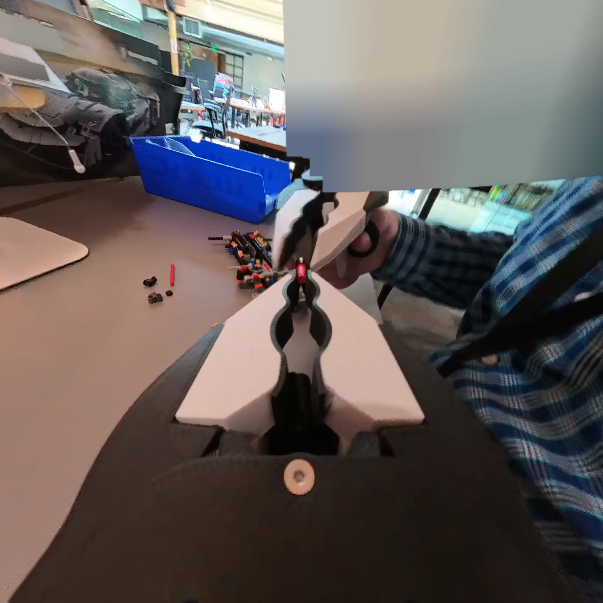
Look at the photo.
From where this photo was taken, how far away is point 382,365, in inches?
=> The depth is 3.1 in.
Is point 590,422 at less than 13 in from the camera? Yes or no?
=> Yes
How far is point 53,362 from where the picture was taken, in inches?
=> Point 53,362 sits about 8.6 in away.
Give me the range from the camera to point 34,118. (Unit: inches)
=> Close to 17.2 in.
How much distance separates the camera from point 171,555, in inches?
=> Depth: 1.6 in.
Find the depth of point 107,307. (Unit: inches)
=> About 11.0 in from the camera.
